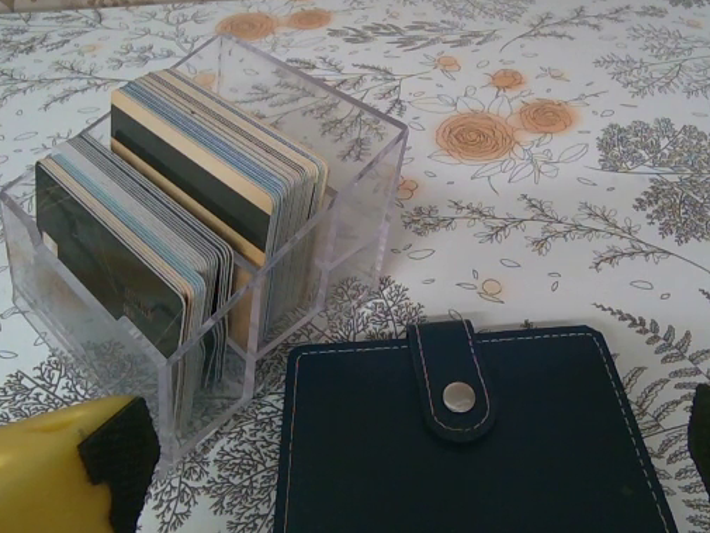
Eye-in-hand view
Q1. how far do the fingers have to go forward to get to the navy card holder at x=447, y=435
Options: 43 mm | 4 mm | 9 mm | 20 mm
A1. 43 mm

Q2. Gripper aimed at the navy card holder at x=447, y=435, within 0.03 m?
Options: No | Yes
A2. No

